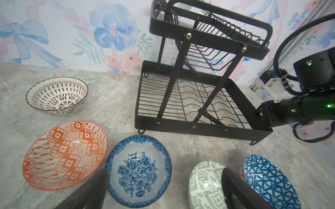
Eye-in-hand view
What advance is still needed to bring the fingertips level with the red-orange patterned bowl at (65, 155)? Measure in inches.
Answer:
4
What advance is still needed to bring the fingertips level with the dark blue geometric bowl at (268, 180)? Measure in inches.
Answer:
5
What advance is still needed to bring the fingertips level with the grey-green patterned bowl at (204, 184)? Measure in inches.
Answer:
4
